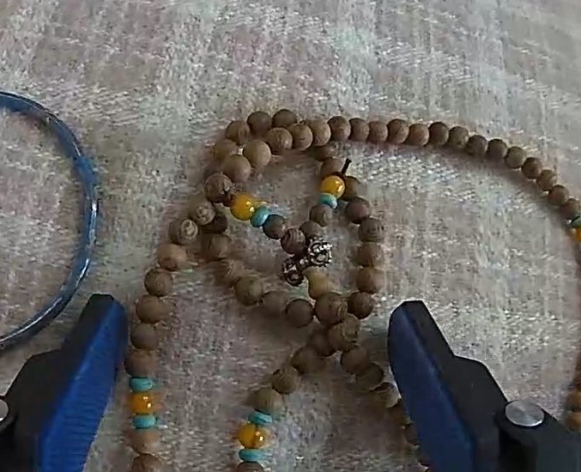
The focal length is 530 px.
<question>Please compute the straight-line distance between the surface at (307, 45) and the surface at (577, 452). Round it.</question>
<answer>From the surface at (307, 45) to the surface at (577, 452) it is 13 cm.</answer>
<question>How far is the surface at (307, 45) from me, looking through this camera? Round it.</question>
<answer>The image puts the surface at (307, 45) at a depth of 15 cm.</answer>
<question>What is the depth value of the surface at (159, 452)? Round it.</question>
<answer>The surface at (159, 452) lies at roughly 11 cm from the camera.</answer>
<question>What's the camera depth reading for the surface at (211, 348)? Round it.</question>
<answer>The z-distance from the camera to the surface at (211, 348) is 12 cm.</answer>
